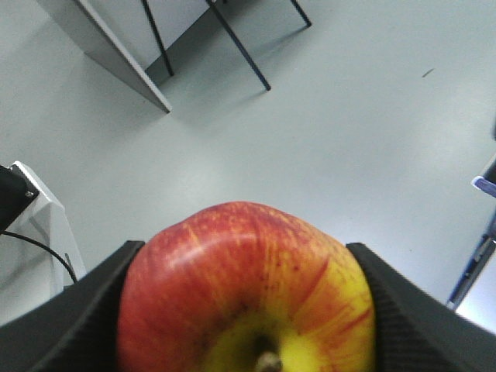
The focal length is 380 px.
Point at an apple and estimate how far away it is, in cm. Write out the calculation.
Position in the image: (242, 288)
Edge pixels: (123, 286), (367, 286)
Size in the image = 367 − 123 = 244 px
True size ≈ 6.1 cm
Depth = focal length × true size / size in the image = 380 × 6.1 / 244 = 9.5 cm
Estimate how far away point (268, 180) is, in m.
1.317
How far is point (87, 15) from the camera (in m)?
1.246
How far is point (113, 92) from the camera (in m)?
1.802
